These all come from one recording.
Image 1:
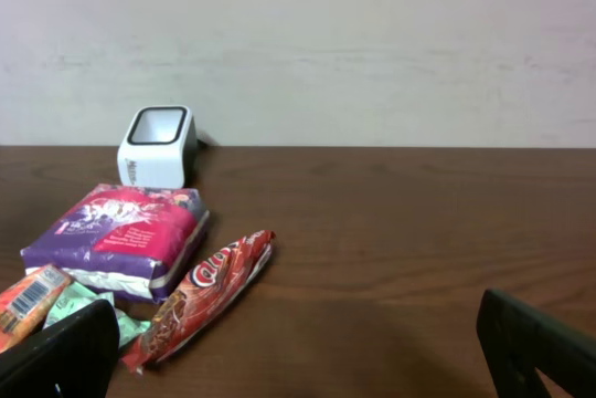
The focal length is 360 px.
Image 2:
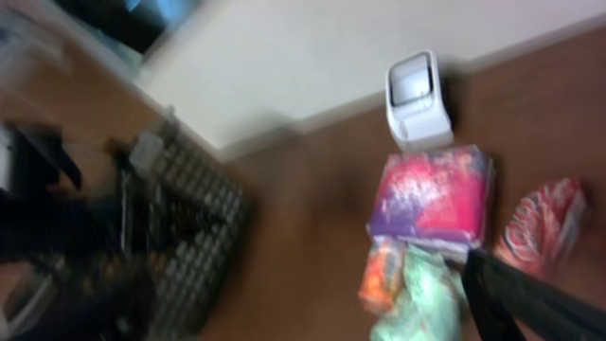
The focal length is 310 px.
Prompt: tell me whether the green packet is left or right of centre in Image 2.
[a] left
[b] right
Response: [b] right

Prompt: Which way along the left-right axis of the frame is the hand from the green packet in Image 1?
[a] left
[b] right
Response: [b] right

